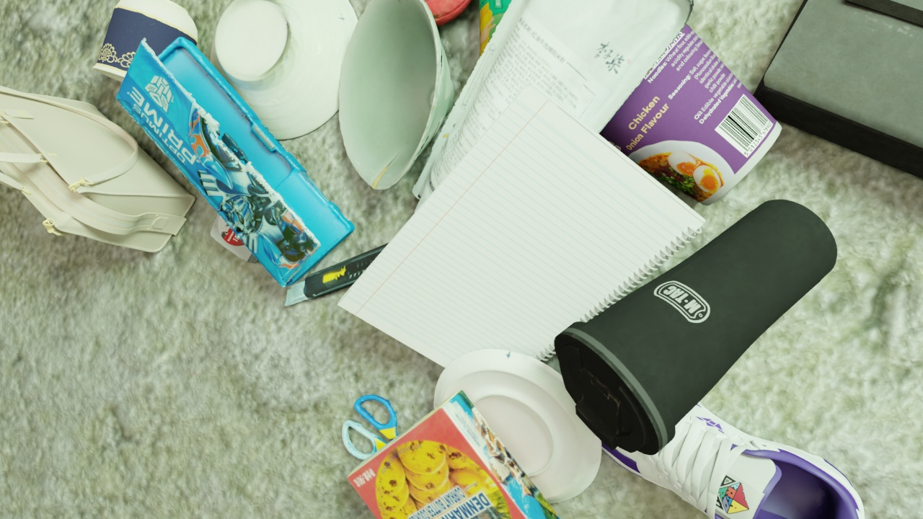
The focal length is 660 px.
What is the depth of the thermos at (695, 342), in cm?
49.5
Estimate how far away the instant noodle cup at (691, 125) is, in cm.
52.9
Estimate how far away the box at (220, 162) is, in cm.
61.8
